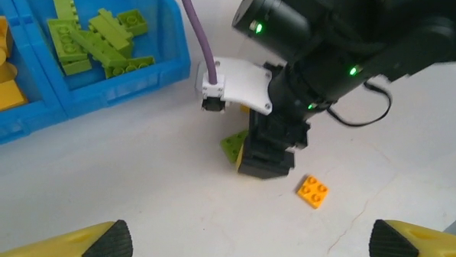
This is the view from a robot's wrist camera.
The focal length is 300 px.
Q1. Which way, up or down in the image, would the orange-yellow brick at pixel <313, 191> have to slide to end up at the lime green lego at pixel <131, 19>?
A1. up

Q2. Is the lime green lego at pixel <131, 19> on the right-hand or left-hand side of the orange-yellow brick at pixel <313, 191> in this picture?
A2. left

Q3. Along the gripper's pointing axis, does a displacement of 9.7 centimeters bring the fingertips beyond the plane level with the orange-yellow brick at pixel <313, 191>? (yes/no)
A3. no

